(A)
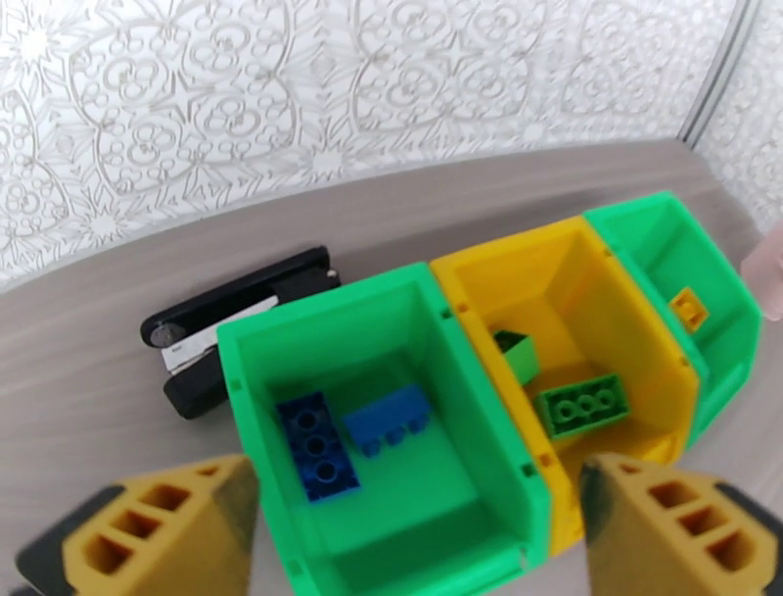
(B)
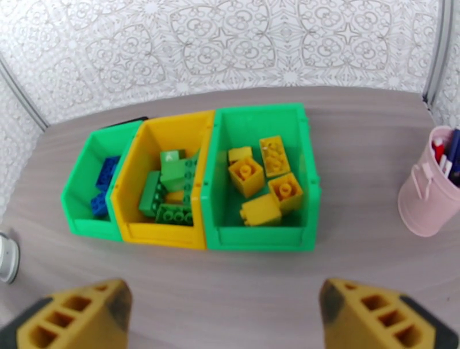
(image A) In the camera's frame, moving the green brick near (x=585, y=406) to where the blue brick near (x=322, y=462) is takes 167 mm left, 19 mm down and 35 mm back.
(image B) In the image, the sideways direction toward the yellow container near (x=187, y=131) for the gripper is left.
